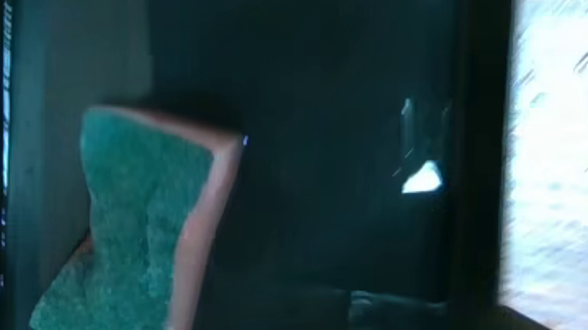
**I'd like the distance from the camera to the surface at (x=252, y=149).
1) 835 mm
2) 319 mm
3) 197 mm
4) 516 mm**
3

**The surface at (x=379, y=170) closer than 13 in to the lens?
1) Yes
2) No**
1

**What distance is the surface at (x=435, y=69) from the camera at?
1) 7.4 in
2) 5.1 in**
1

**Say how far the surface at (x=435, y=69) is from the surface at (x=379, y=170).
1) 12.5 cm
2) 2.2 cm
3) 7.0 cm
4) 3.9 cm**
4

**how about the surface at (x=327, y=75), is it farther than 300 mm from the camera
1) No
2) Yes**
1

